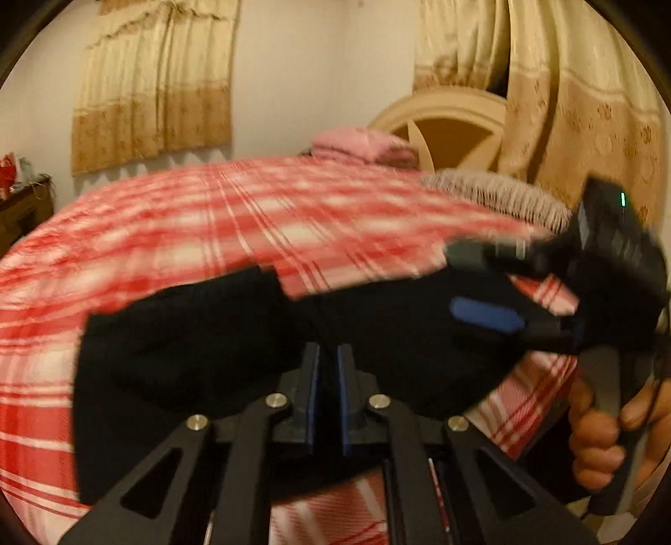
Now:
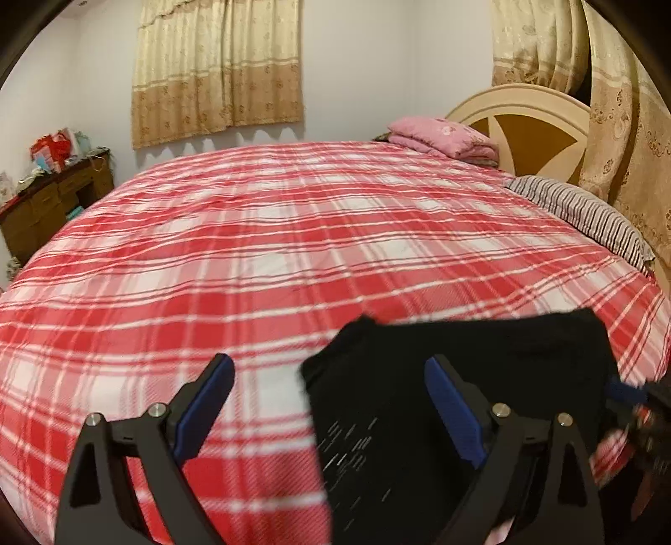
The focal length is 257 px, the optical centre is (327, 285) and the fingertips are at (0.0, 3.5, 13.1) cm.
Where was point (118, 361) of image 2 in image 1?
[60, 339]
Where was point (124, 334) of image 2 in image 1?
[66, 320]
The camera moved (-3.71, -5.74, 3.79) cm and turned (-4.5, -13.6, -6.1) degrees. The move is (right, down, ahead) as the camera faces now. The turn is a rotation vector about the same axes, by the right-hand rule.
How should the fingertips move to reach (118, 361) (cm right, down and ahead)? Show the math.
Match in image 1: (60, 339)
Lens distortion: too large to triangulate
Depth ≈ 17.6 cm
Right of the camera ≈ -19.8 cm
Down from the camera ≈ 7.2 cm
Offset = (right, down, depth) - fingertips = (-19.8, 7.2, 17.6) - (0.0, 3.5, 13.1) = (-19.8, 3.7, 4.5) cm
Would closing now pinch that exact spot? no
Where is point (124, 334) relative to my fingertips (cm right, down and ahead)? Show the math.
Match in image 1: (66, 320)
Lens distortion: too large to triangulate
Depth ≈ 20.1 cm
Right of the camera ≈ -21.1 cm
Down from the camera ≈ 5.0 cm
Offset = (right, down, depth) - fingertips = (-21.1, 5.0, 20.1) - (0.0, 3.5, 13.1) = (-21.1, 1.5, 7.0) cm
Would closing now pinch that exact spot? no
